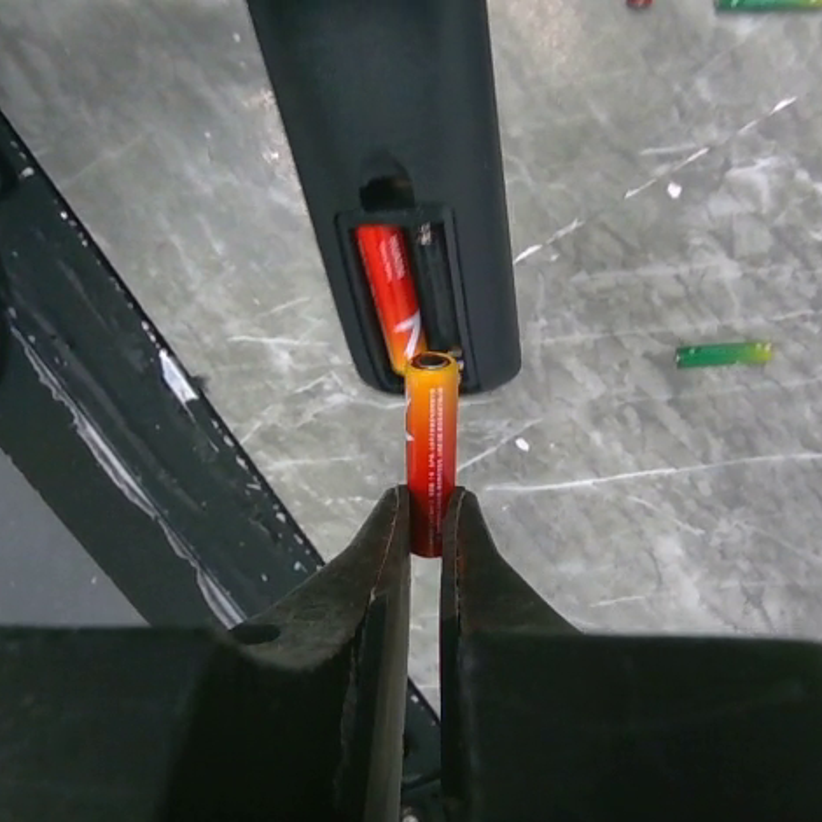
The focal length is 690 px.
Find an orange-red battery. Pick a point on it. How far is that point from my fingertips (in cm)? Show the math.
Where the fingertips would meet: at (430, 501), depth ≈ 14.9 cm
Orange-red battery: at (432, 375), depth ≈ 13.4 cm
Ahead = object depth - fingertip depth = 13.4 - 14.9 = -1.5 cm
Right of the fingertips ≈ 0.1 cm
Down from the fingertips ≈ -2.6 cm
Total distance = √(ahead² + right² + down²) = √((-1.5)² + 0.1² + (-2.6)²) = 3.0 cm
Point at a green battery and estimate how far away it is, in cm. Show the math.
Pixel: (747, 350)
Opposite edges: (675, 356), (771, 352)
Size in pixels = √((771 - 675)² + (356 - 352)²) = 96 px
True size ≈ 4.5 cm
Depth = focal length · true size / size in pixels = 690 · 4.5 / 96 = 32.3 cm
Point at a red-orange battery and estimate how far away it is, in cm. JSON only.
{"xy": [382, 245], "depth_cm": 15.5}
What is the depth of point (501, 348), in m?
0.179
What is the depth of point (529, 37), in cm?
29.7
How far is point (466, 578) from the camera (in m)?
0.092
